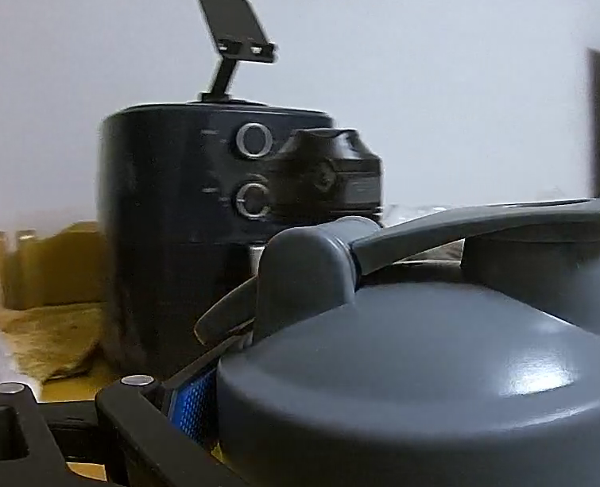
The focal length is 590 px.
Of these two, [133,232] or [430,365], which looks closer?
[430,365]

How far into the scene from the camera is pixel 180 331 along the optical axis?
1.827ft

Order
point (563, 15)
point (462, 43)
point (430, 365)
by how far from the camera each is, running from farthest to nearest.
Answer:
point (563, 15) → point (462, 43) → point (430, 365)

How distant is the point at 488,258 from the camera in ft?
0.333

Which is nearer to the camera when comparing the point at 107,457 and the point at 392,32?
the point at 107,457

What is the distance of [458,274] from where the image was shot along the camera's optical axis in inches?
4.22

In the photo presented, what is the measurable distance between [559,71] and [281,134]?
42.20 inches

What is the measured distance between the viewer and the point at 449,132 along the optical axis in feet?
4.023

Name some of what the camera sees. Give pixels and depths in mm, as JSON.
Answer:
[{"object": "container", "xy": [435, 376], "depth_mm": 86}]

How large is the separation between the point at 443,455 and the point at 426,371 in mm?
13

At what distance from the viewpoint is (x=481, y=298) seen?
0.098 m

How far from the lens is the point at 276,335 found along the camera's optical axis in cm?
10.6

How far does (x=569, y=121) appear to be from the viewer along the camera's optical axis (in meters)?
1.386

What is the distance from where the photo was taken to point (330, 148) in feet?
1.099

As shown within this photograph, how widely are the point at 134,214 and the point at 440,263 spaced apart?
49.0cm

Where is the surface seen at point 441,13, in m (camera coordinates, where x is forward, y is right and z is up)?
(1.189, 0.293, 0.499)

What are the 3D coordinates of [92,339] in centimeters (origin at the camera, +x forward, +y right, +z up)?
(71.6, -26.8, -12.1)

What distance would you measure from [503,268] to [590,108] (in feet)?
5.086
